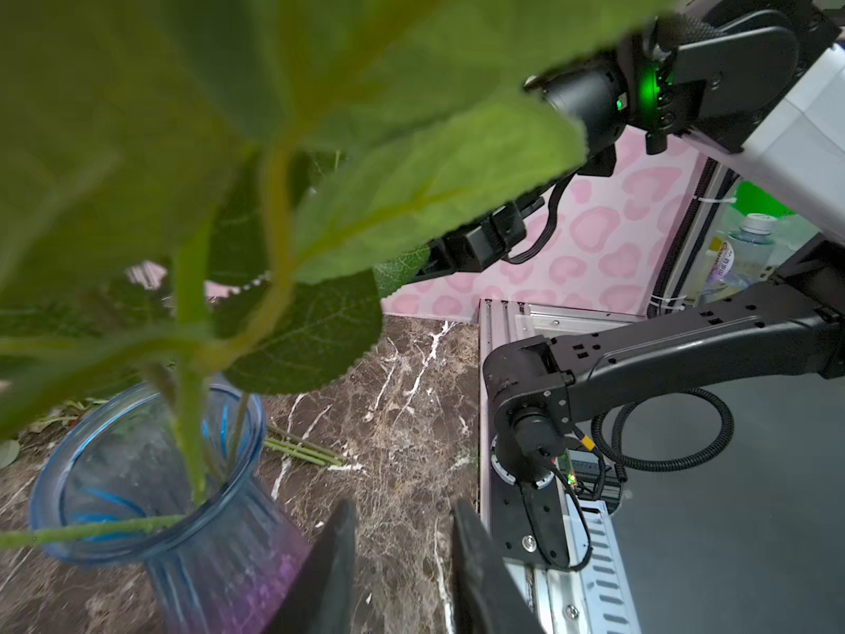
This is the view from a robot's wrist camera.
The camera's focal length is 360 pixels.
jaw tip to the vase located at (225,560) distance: 158 millimeters
